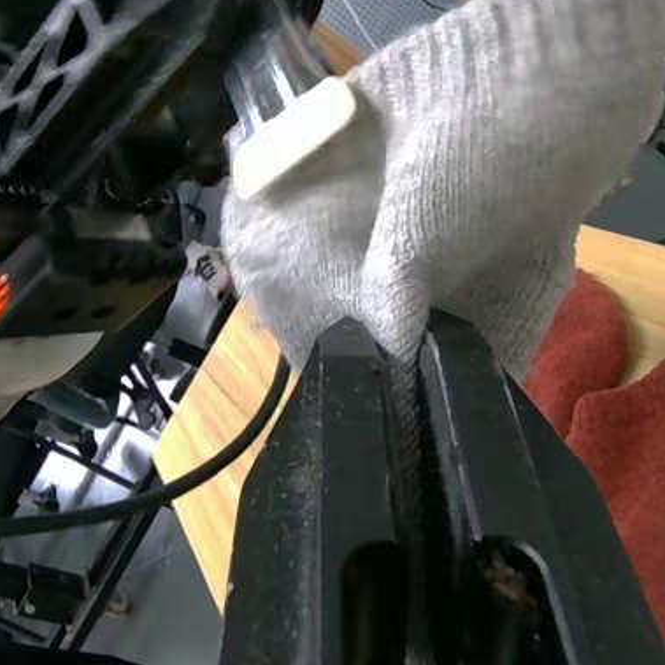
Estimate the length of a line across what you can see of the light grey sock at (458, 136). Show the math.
True size ~ 3.9 cm
Edge pixels: (377, 55), (573, 251)
Apparent size = sqrt((573 - 377)**2 + (251 - 55)**2) = 277 px
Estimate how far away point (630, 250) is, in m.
0.343
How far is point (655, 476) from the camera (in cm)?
27.2
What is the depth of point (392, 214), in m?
0.090
